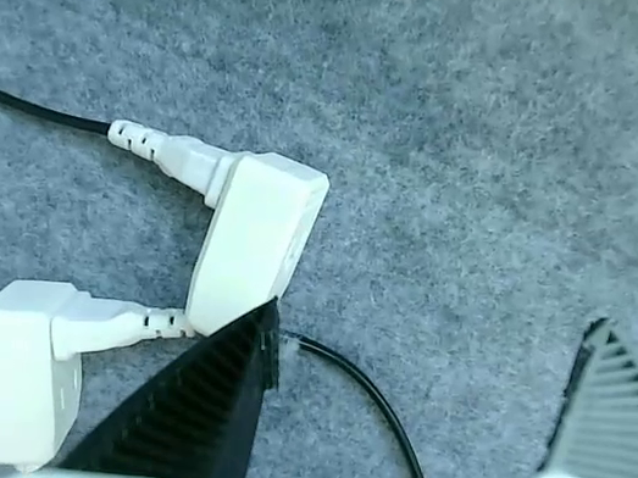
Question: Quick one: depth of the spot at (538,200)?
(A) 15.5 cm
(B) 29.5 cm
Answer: (A)

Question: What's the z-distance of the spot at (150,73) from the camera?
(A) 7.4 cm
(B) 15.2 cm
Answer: (B)

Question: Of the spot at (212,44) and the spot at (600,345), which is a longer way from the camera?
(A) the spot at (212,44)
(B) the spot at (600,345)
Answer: (A)

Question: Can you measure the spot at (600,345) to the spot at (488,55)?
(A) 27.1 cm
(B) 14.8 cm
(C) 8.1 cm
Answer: (C)

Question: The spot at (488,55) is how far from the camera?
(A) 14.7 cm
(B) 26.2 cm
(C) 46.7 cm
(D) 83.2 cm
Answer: (A)

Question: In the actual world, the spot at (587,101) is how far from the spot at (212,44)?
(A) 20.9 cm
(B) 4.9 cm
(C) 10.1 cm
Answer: (C)

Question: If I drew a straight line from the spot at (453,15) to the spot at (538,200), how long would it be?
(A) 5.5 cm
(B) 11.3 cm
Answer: (A)

